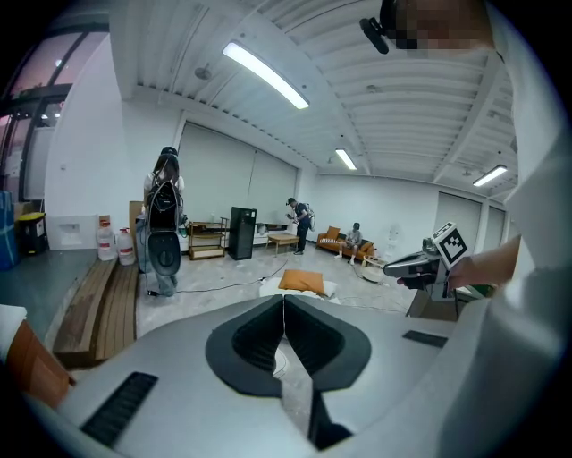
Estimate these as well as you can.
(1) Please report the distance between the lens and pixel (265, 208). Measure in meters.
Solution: 3.67
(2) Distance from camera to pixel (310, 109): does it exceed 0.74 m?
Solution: Yes
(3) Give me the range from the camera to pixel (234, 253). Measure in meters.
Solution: 2.58
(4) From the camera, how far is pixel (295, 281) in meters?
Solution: 1.57
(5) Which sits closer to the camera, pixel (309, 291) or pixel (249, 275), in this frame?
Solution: pixel (309, 291)
